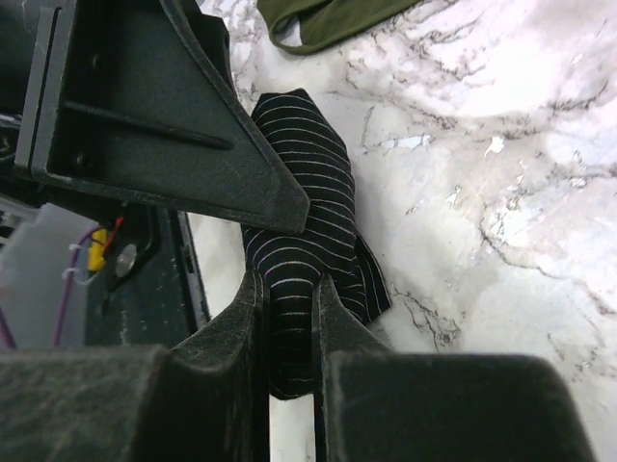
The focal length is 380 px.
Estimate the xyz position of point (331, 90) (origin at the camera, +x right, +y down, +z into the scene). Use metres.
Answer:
(0.013, -0.092, 0.242)

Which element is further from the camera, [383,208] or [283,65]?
[283,65]

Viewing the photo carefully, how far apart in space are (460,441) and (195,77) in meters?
0.126

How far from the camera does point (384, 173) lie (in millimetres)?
188

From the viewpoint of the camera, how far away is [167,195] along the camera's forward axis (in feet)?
0.400

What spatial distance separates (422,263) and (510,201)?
0.134 ft

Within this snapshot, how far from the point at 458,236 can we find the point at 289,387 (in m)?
0.087

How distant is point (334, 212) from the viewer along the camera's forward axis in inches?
5.72

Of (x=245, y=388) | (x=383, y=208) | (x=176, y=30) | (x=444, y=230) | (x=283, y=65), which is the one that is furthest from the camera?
(x=283, y=65)

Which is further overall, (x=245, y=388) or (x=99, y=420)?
(x=245, y=388)

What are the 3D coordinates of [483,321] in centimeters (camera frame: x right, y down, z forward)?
(6.1, 3.1, 13.3)

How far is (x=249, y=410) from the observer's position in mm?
68

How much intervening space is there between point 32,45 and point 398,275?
0.538ft

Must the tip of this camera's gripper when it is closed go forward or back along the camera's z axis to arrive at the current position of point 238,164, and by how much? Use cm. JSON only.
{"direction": "back", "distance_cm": 2.3}

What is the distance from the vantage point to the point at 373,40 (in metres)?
0.234

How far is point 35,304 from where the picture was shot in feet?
1.486

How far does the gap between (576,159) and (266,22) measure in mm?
275

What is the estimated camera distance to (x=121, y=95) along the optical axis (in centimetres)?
12.1

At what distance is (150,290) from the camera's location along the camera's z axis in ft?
0.959

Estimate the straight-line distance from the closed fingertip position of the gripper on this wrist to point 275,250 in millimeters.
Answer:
22

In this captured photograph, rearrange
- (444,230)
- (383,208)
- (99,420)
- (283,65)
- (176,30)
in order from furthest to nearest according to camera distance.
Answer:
(283,65)
(383,208)
(444,230)
(176,30)
(99,420)

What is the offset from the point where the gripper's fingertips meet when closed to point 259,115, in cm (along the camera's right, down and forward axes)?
(-1.6, -7.1, 1.3)

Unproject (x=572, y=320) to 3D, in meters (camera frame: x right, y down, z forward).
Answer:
(0.081, 0.027, 0.116)

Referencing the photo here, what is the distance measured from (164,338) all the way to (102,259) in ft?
0.497

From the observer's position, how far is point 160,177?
124mm

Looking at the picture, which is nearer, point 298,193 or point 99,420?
point 99,420

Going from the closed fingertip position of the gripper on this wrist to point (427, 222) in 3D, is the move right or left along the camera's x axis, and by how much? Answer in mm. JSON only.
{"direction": "right", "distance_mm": 56}
